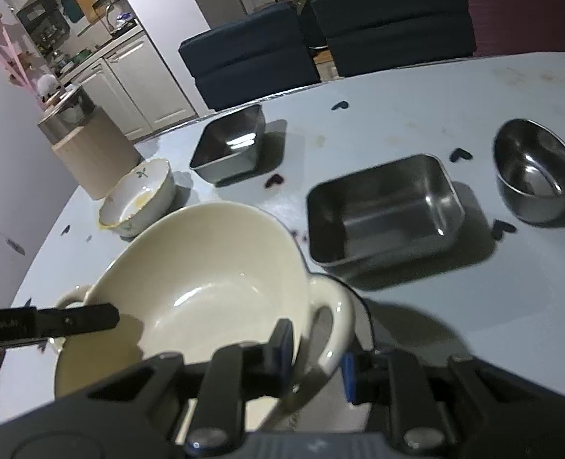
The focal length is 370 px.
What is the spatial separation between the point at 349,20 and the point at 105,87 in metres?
2.360

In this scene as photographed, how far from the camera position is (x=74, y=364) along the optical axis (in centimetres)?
18.3

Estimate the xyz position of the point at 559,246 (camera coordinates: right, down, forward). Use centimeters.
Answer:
(24.4, 1.2, 25.5)

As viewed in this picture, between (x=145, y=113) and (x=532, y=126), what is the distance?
2822 mm

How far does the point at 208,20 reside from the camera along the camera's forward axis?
1954mm

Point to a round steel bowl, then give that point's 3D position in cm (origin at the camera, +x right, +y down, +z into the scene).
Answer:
(537,171), at (26.2, -6.5, 30.8)

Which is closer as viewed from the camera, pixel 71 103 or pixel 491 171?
pixel 491 171

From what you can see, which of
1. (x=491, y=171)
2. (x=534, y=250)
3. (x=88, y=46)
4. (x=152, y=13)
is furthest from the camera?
(x=88, y=46)

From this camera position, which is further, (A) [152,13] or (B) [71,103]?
(A) [152,13]

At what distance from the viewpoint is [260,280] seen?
0.198 metres

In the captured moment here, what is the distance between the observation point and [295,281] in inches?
6.38

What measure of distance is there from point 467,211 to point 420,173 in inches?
2.36

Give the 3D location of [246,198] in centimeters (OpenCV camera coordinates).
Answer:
(-4.8, -4.1, 48.1)

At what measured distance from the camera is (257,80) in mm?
1018

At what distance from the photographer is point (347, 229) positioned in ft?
1.221

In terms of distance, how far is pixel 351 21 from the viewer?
806mm

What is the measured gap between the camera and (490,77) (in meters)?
0.447

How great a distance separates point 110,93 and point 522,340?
3016mm
